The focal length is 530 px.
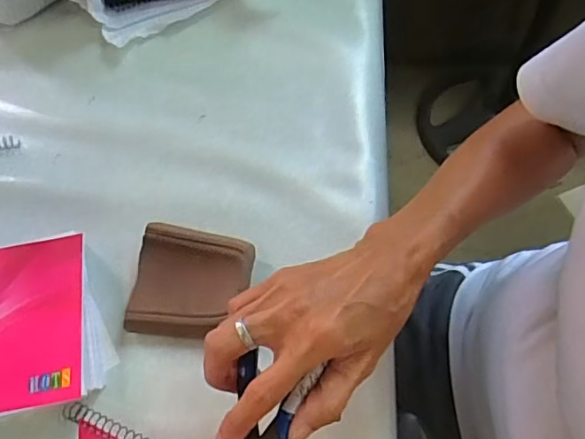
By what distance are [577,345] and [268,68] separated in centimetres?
36.8

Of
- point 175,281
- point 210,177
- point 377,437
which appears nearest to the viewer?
point 377,437

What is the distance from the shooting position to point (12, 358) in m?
0.374

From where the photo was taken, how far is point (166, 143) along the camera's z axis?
1.617 feet

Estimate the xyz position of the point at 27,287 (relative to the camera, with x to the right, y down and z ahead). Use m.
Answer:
(-0.205, 0.052, 0.400)

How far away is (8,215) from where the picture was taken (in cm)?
46.2

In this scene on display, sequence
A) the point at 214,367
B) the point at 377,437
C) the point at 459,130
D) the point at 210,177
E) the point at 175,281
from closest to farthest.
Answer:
the point at 214,367, the point at 377,437, the point at 175,281, the point at 210,177, the point at 459,130

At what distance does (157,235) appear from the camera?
0.424 metres

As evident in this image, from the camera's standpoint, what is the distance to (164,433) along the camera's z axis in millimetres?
371

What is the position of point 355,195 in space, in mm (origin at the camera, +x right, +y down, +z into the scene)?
(54, -21, 462)

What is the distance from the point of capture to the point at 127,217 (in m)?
0.449

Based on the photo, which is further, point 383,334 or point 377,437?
point 377,437

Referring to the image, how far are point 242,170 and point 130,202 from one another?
0.337 feet

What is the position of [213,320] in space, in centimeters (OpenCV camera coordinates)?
(-5.9, 7.6, 39.5)

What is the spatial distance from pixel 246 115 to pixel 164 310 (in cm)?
20.9

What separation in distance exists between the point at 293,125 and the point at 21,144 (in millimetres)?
262

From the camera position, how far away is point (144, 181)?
1.549 feet

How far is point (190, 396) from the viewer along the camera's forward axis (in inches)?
15.22

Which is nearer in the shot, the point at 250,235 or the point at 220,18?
the point at 250,235

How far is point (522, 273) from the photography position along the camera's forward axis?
1.630 ft

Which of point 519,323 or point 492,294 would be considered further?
point 492,294

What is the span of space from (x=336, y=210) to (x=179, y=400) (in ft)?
0.649

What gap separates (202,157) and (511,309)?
304mm
